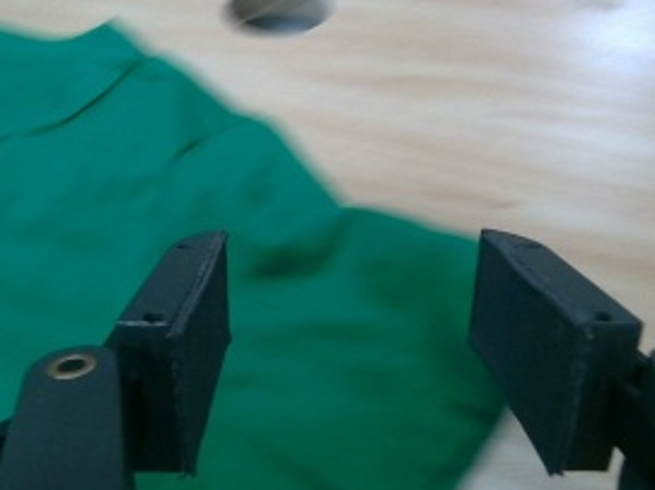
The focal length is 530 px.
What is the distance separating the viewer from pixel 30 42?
0.727 ft

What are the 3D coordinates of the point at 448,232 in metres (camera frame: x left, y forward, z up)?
(-0.037, 0.165, 0.004)

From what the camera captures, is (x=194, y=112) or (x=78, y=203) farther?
(x=194, y=112)

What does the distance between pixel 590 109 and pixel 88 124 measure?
19.1cm

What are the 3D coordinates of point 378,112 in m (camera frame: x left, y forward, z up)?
(-0.019, 0.200, 0.051)

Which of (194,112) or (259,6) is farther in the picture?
(259,6)

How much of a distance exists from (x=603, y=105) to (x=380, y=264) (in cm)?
12.1

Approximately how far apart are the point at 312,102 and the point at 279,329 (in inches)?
3.88

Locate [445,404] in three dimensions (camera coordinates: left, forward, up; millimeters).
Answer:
(-29, 132, -40)

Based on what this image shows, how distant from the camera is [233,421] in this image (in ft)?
0.42

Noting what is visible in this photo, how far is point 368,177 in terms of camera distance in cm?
17.9

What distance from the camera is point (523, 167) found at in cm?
18.5

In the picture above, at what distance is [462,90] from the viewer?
0.690 feet

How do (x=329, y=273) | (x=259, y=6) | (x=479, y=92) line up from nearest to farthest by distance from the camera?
(x=329, y=273) → (x=479, y=92) → (x=259, y=6)

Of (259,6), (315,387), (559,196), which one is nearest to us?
(315,387)

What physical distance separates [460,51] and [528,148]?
0.06 meters

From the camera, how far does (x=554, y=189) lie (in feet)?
0.59

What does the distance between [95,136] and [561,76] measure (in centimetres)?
18.6

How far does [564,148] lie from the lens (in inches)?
7.53

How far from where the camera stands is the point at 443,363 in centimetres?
13.9

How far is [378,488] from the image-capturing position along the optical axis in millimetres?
119

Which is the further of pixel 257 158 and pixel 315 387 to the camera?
pixel 257 158

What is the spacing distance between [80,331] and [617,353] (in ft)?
0.40
